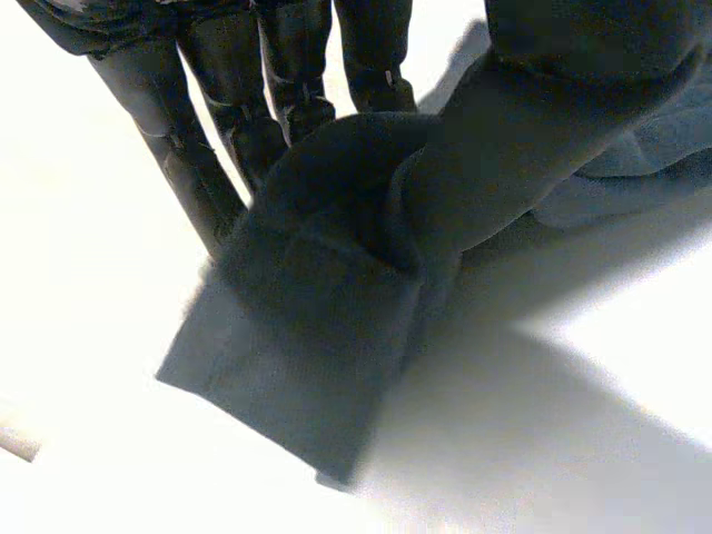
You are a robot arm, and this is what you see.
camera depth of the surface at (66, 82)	53 centimeters.
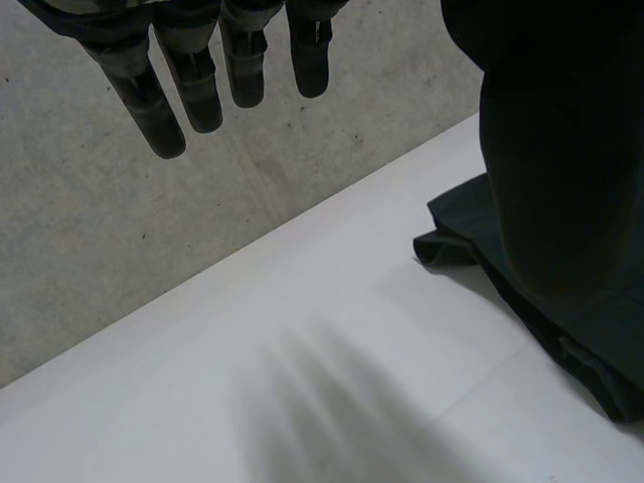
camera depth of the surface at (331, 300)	48 centimeters.
